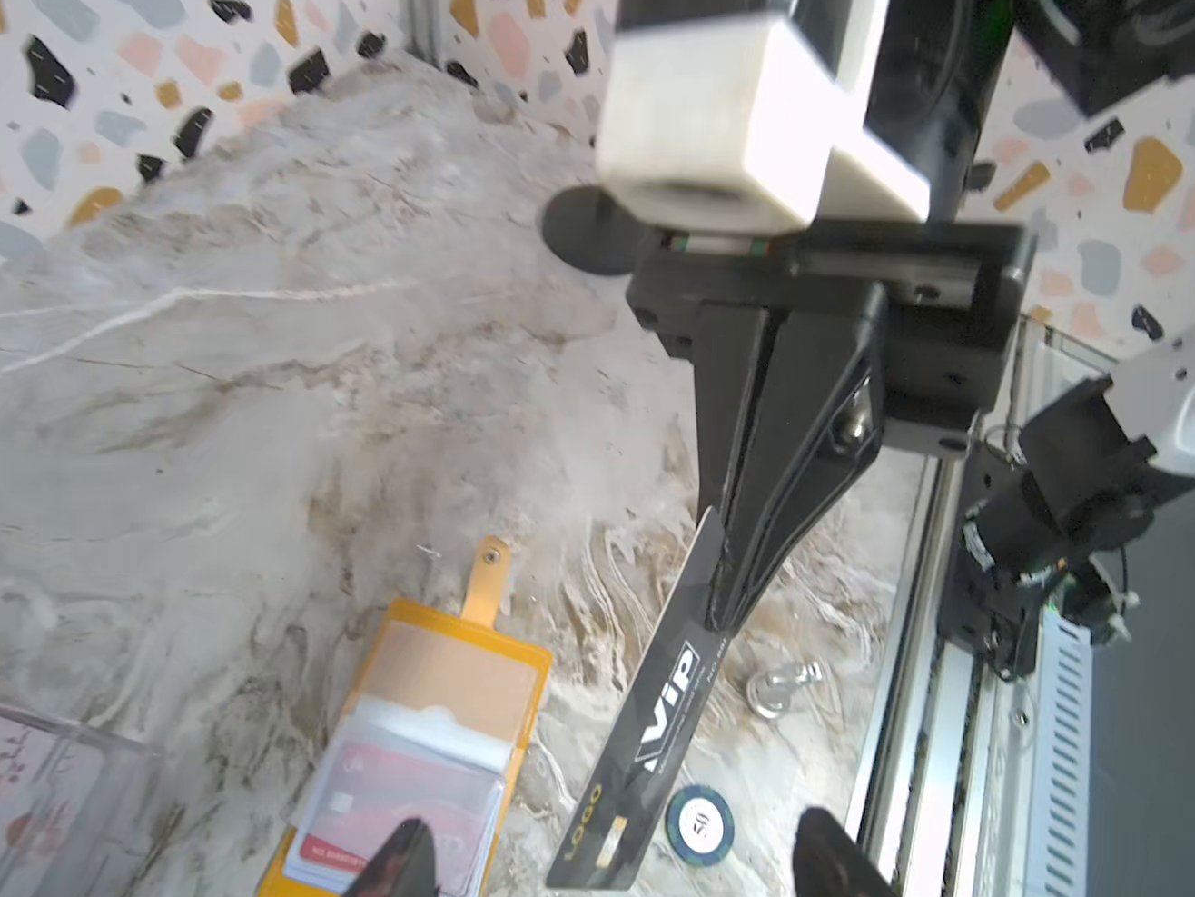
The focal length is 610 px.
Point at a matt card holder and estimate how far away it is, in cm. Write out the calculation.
Position in the image: (454, 659)
Opposite edges: (343, 712), (520, 768)
Span in pixels = √((520 - 343)² + (768 - 712)²) = 186 px
True span ≈ 10.2 cm
Depth = focal length × true span / span in pixels = 610 × 10.2 / 186 = 33.5 cm
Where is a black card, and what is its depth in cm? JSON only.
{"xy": [656, 733], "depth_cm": 15.2}
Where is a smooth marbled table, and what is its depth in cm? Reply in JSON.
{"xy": [177, 383], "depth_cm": 43.7}
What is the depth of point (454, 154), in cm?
63.1
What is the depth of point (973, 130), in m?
0.183
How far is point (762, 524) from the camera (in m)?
0.160
